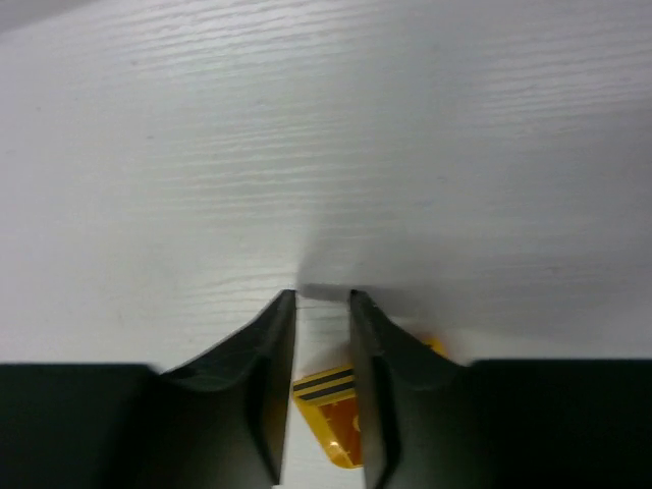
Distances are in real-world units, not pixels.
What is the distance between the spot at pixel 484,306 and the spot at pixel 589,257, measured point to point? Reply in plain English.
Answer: Roughly 1.4 inches.
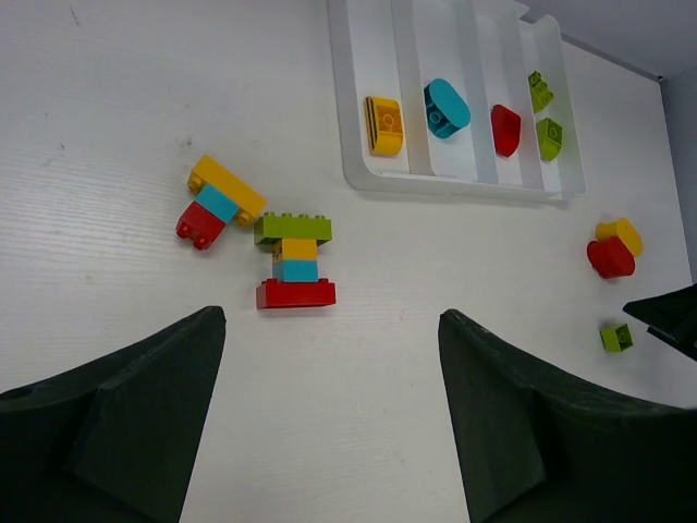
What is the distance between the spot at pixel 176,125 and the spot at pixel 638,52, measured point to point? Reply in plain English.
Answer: Roughly 30.7 inches.
